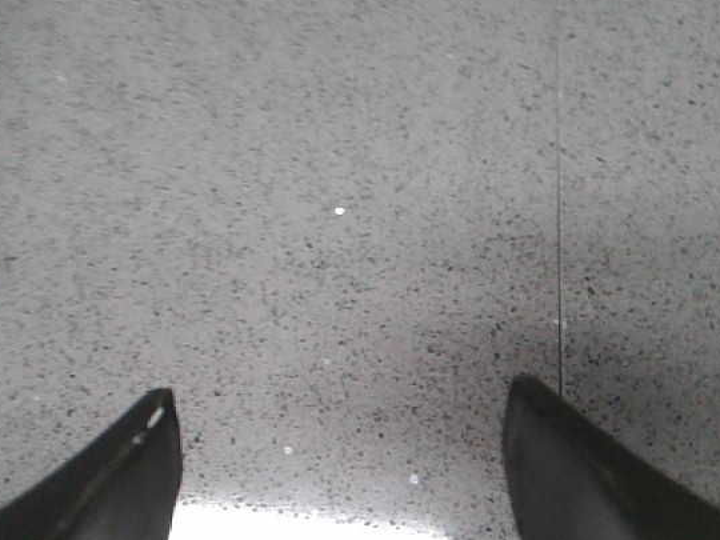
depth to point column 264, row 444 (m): 0.308
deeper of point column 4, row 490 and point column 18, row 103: point column 18, row 103
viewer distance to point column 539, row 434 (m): 0.098
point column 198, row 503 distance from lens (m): 0.307
